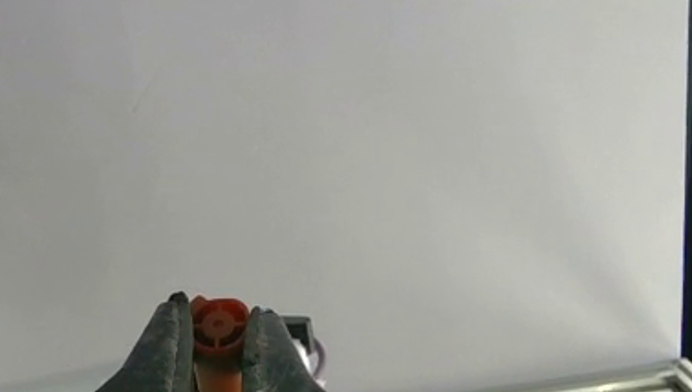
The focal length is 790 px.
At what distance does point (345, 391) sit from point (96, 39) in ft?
1.690

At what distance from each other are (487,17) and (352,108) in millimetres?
170

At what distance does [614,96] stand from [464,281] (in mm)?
264

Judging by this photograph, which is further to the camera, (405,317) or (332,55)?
(405,317)

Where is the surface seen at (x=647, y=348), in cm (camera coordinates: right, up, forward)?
(36.9, -19.2, 104.5)

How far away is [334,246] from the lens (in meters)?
0.923

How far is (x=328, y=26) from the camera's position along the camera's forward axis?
0.845 m

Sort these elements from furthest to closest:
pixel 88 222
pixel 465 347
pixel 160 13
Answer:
pixel 465 347
pixel 88 222
pixel 160 13

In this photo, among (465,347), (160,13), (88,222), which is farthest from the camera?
(465,347)

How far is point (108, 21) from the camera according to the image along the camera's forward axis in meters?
0.800

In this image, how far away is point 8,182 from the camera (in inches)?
32.64

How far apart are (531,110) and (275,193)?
0.975ft

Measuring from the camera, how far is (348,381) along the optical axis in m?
0.983

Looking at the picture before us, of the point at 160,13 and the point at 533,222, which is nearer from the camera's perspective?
the point at 160,13

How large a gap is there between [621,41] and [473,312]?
1.137 feet

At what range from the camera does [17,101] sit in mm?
805

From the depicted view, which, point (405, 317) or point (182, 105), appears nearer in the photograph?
point (182, 105)

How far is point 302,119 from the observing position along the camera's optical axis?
871mm

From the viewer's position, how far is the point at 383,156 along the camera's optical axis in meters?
0.901

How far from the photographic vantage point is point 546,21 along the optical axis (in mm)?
887

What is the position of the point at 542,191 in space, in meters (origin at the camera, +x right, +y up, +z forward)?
(0.220, 0.004, 0.949)

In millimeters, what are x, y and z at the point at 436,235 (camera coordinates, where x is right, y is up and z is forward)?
(100, -46, 942)

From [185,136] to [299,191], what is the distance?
14.2cm
